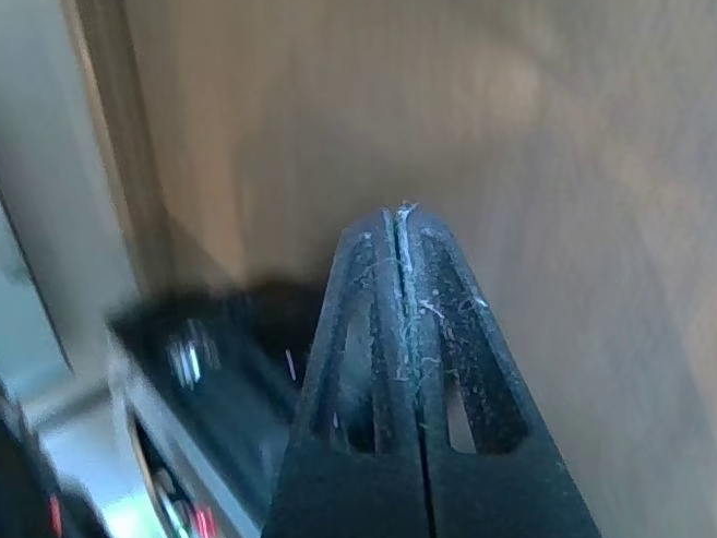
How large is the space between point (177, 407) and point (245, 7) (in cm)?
37.6

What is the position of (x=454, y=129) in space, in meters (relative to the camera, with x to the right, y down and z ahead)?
(0.065, -0.097, 0.486)

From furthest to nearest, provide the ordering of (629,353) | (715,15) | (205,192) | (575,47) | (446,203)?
(205,192) → (446,203) → (629,353) → (575,47) → (715,15)

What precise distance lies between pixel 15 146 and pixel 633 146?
0.804 metres

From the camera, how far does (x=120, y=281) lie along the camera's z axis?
1.169 m

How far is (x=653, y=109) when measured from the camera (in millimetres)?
361

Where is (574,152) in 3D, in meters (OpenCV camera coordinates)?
(0.126, -0.068, 0.413)

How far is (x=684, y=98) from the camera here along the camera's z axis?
345 mm

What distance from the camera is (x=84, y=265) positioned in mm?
1099

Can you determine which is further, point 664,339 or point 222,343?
point 222,343

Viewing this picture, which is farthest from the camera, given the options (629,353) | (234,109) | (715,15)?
(234,109)

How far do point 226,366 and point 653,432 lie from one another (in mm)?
285

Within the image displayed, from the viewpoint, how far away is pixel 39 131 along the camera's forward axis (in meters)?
0.916

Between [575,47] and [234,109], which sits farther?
[234,109]

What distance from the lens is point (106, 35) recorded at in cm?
87.6

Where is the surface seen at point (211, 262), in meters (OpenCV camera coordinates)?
(-0.219, -0.010, 1.027)

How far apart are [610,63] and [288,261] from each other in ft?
1.603

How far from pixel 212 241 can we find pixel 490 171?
58.2 cm

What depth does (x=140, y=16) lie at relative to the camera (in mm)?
842

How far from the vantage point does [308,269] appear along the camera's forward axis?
2.512 ft

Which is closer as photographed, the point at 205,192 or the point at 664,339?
the point at 664,339

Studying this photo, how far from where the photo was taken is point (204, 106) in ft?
2.638

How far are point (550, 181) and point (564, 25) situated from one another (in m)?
0.096
